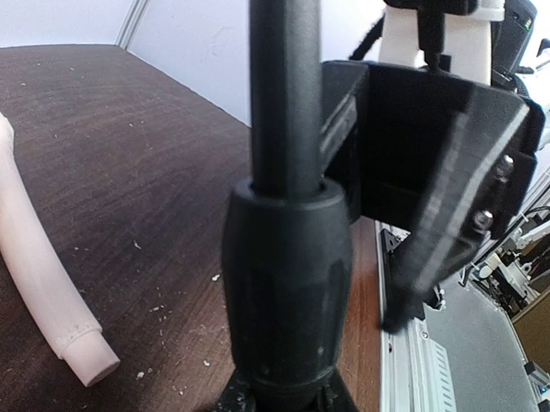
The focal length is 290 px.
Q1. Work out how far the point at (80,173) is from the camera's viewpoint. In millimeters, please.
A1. 218 millimeters.

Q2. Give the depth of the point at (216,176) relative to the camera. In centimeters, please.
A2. 34.4 centimeters.

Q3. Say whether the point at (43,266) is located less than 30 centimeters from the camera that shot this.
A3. Yes.

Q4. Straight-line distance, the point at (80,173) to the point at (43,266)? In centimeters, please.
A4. 13.0 centimeters.

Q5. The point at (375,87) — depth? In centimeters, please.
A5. 9.9 centimeters.

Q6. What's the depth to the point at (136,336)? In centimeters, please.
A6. 15.4 centimeters.

